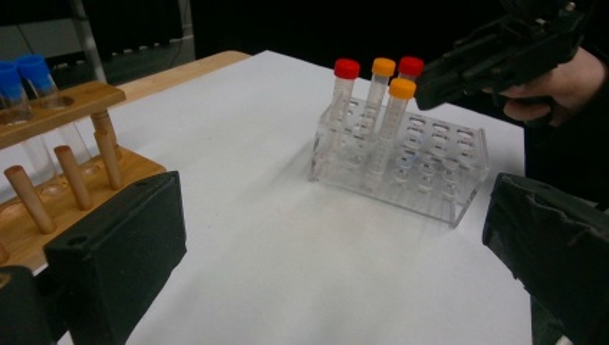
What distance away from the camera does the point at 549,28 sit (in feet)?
0.833

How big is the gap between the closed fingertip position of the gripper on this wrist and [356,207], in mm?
203

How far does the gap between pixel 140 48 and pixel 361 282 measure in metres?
2.507

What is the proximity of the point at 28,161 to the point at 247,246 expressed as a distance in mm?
246

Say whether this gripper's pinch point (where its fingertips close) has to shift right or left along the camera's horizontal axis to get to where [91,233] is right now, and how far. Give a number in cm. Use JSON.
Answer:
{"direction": "left", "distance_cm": 5.0}

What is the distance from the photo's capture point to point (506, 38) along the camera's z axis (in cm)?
28.1

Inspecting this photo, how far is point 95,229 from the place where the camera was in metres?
0.060

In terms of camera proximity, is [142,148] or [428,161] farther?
[142,148]

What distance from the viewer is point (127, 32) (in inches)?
81.80

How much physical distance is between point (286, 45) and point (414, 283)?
126.7 centimetres

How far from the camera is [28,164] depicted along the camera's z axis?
306 millimetres

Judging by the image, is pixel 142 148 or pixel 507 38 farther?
pixel 142 148

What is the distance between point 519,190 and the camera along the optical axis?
0.251 feet

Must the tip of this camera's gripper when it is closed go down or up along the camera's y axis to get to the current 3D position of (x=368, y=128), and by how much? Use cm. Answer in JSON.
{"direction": "up", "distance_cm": 5.0}

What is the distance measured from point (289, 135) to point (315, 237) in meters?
0.169

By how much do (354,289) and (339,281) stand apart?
13 millimetres

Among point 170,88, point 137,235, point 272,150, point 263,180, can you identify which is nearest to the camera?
point 137,235

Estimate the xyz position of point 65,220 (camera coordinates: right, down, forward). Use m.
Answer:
(-0.186, 0.037, 0.240)

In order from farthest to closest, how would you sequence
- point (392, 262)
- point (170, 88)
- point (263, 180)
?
point (170, 88)
point (263, 180)
point (392, 262)

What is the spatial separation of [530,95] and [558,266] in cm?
28.6

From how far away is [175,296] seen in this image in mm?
218

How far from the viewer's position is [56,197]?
25.7 centimetres

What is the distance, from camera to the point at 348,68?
26.2cm

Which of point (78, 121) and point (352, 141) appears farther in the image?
point (78, 121)

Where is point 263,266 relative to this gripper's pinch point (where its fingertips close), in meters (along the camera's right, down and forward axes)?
(-0.042, 0.066, 0.132)

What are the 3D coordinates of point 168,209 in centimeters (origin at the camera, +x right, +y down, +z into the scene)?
(-3.5, 0.9, 8.0)

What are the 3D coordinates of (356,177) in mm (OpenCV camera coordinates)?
(53, 5, 314)
